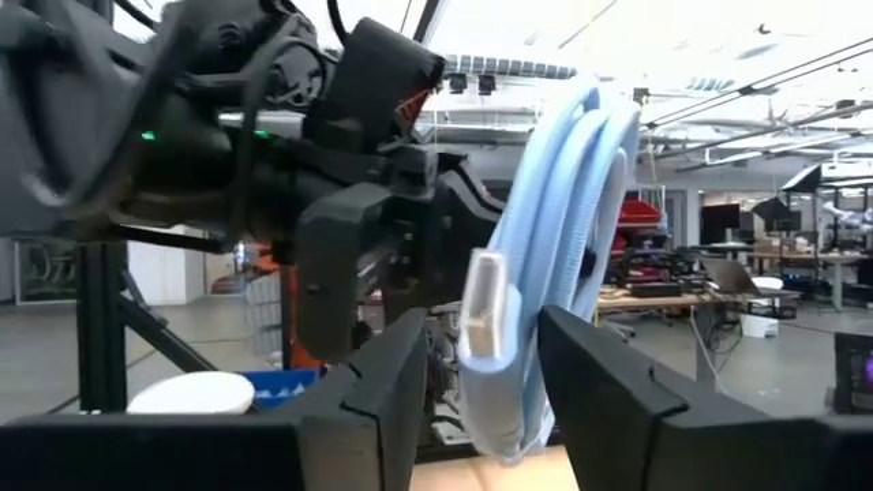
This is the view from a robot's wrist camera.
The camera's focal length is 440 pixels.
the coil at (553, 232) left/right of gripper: right
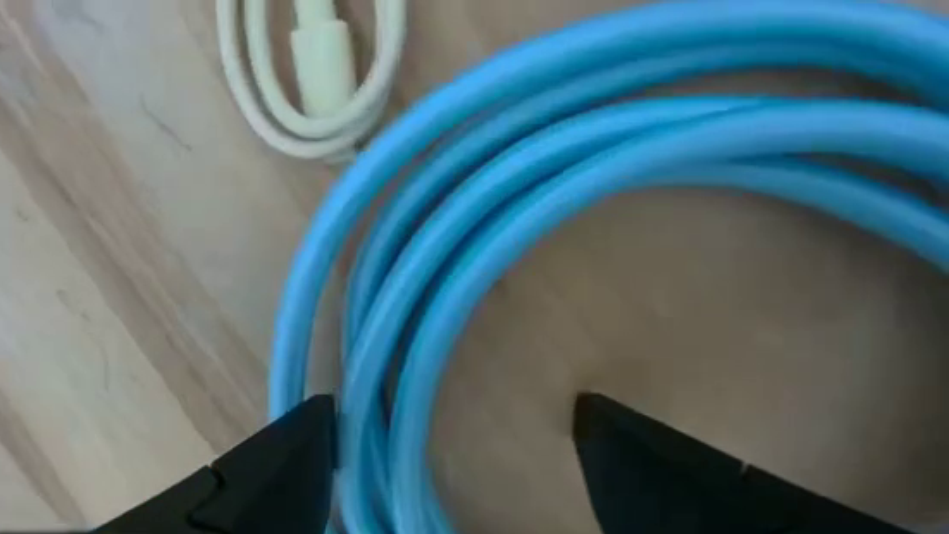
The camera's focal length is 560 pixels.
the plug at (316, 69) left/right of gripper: left
